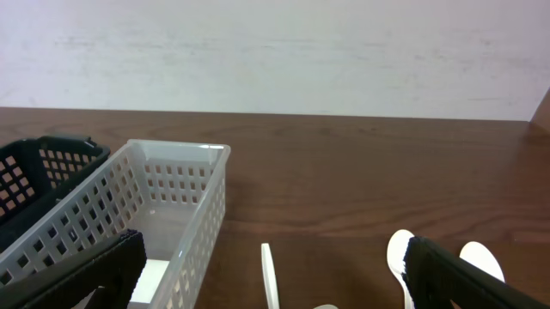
From where the picture was taken, pixel (305, 80) is about 57.5 centimeters away.
The real-world distance between pixel (412, 222) and pixel (217, 296) is approximately 24.2 centimeters.
The camera's distance to pixel (412, 222) is greater than its distance to pixel (217, 296) by 8.4 centimeters.
Comparing pixel (526, 45) with pixel (350, 270), the nearer to the camera is pixel (350, 270).
Measured from the camera, pixel (330, 75) is 56.9 centimeters away.
The real-world distance between pixel (305, 80) and pixel (526, 45) is approximately 42.1 centimeters.
